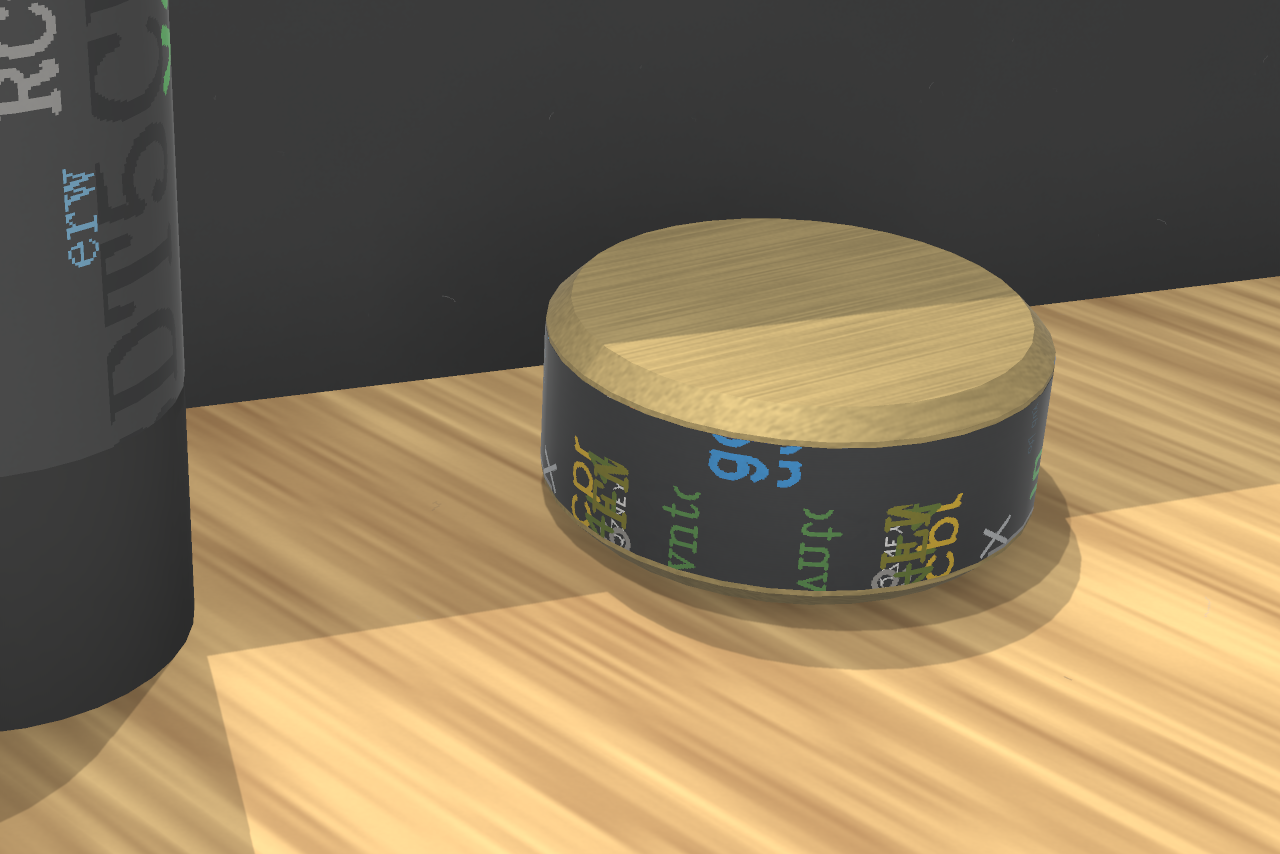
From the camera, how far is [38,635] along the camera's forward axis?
30.6 centimetres

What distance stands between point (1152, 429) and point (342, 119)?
0.523 ft

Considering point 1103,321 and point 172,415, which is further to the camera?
point 1103,321

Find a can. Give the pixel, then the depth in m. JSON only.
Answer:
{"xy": [794, 409], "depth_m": 0.336}

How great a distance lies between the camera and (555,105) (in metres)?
0.40

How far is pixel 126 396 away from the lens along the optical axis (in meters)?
0.30

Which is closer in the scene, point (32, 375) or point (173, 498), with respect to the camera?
point (32, 375)

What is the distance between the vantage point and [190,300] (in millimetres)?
393

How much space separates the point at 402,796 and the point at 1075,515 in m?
0.14

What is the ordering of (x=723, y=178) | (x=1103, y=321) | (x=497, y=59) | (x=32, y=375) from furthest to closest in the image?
(x=1103, y=321) → (x=723, y=178) → (x=497, y=59) → (x=32, y=375)

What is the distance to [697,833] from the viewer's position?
0.30 metres

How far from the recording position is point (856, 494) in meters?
0.34

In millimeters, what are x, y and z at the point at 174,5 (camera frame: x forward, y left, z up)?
(369, 77, 70)

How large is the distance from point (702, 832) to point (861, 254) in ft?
0.42

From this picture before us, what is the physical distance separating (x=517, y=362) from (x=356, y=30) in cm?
7.4

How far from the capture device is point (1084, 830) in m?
0.30

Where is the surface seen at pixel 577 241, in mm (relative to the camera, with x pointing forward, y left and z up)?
(417, 12, 35)

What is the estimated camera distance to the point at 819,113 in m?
0.42
